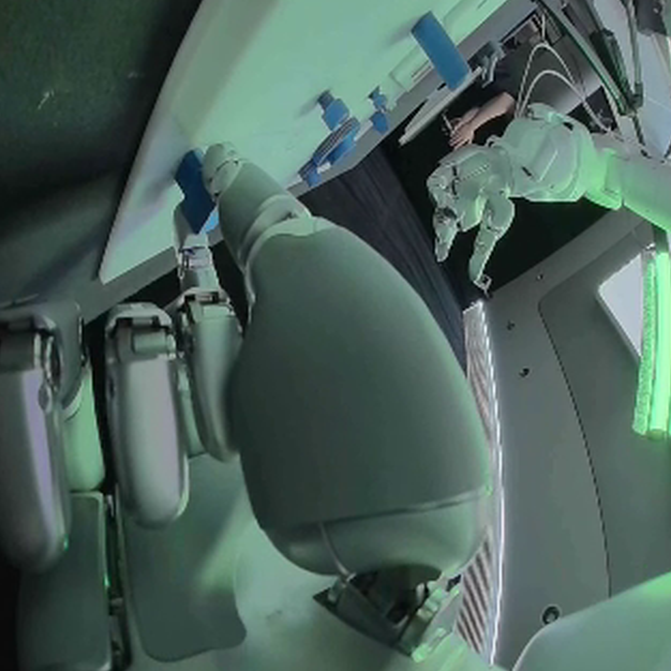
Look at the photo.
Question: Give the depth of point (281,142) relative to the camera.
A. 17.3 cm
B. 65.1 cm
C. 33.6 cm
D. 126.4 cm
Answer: A

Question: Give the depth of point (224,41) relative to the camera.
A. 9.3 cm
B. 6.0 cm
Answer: B

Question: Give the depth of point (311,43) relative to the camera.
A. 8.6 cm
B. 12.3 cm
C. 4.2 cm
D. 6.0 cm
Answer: A

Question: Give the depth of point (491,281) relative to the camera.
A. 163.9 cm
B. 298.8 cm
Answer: B

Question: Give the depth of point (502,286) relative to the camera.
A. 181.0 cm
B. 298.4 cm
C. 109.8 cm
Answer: B

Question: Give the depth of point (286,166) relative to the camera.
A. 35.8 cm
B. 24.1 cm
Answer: B

